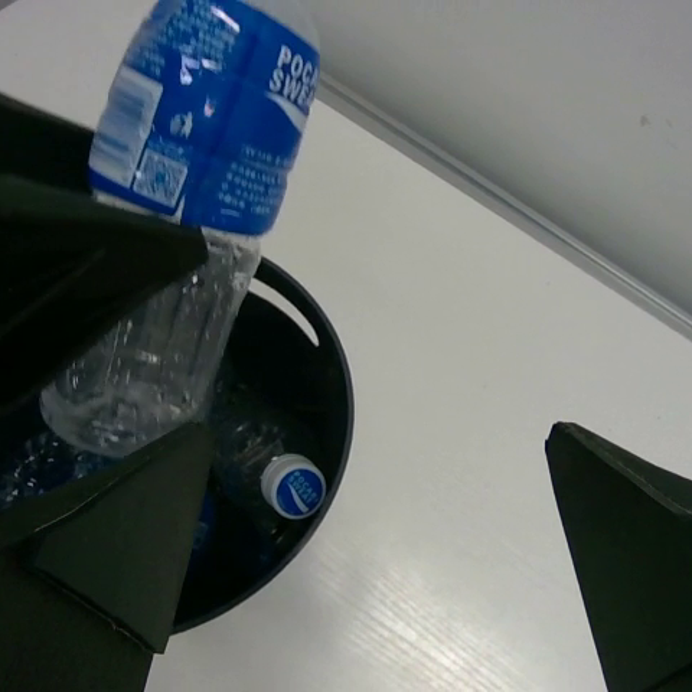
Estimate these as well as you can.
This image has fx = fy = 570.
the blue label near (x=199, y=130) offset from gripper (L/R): 5 cm left
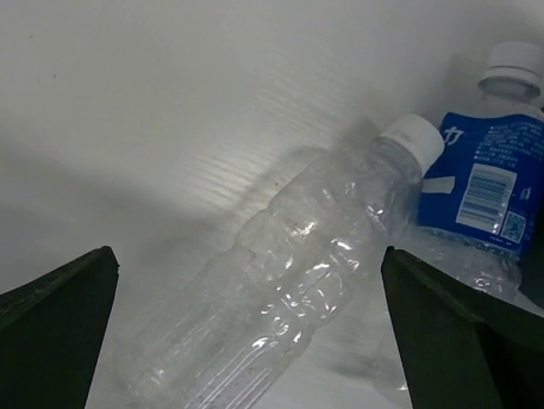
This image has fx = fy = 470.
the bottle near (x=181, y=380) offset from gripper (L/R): 4 cm left
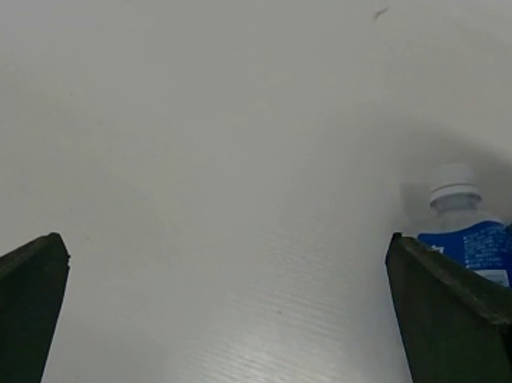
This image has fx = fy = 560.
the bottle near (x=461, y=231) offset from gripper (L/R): 14 cm right
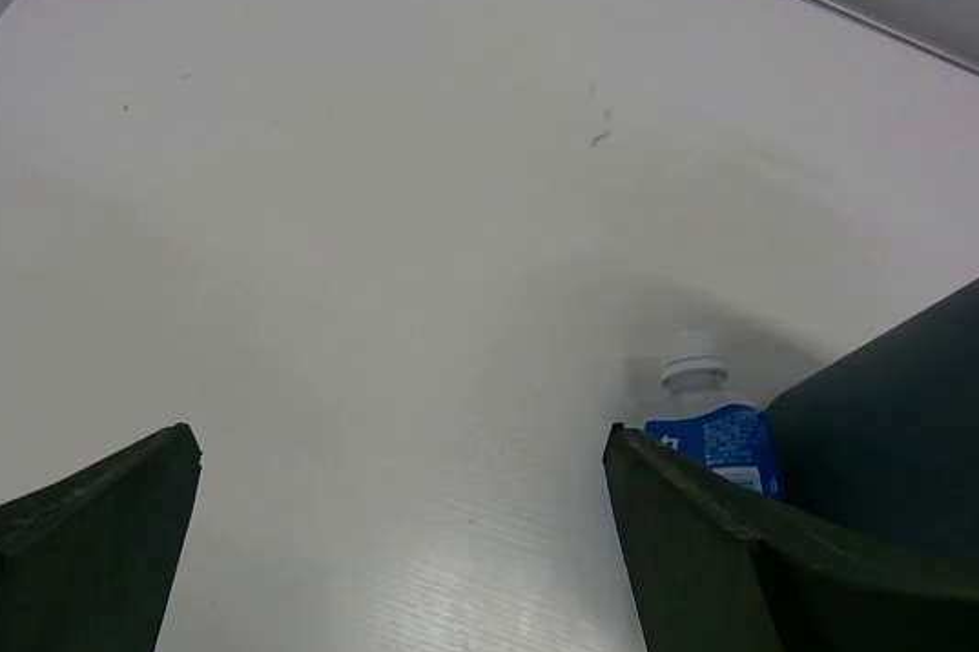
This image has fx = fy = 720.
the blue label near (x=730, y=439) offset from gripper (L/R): 15 cm right
